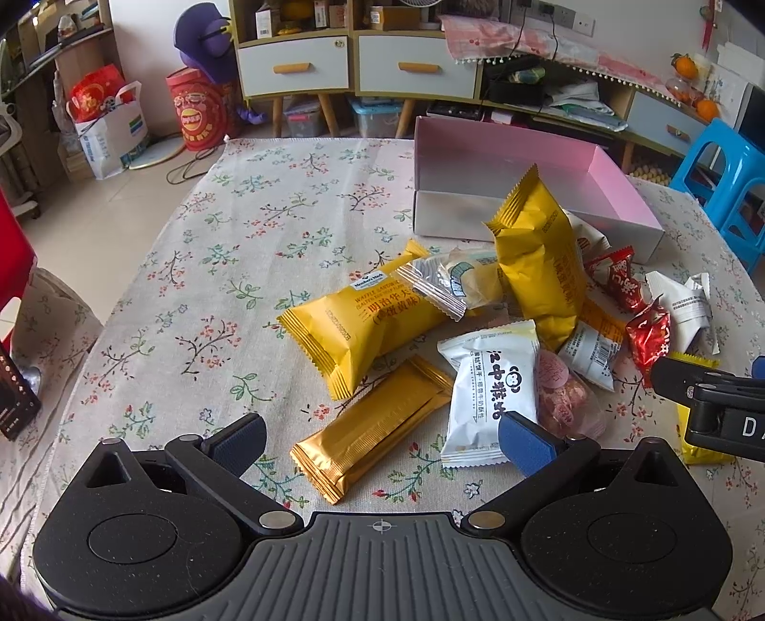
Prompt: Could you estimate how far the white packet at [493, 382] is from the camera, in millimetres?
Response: Its depth is about 190 millimetres.

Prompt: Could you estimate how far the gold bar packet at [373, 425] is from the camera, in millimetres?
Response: Its depth is about 196 millimetres.

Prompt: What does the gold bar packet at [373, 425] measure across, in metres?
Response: I'd put it at 0.034 metres.

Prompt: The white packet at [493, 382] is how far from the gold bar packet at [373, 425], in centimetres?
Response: Around 7.1 centimetres.

